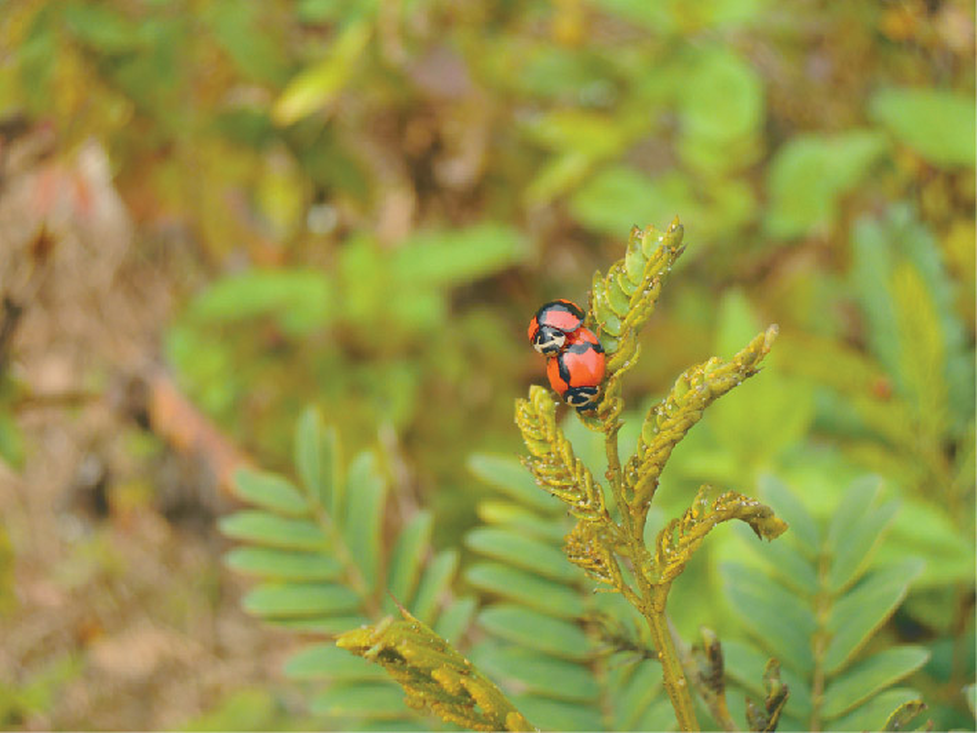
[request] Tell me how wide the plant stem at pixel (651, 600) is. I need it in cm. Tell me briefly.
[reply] Roughly 0.2 cm.
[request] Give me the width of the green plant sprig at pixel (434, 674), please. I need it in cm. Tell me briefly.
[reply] 0.5 cm, roughly.
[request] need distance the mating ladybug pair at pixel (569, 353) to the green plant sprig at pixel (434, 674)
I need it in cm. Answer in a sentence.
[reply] My estimate is 2.4 cm.
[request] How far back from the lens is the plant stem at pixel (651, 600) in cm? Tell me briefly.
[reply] About 9.2 cm from the camera.
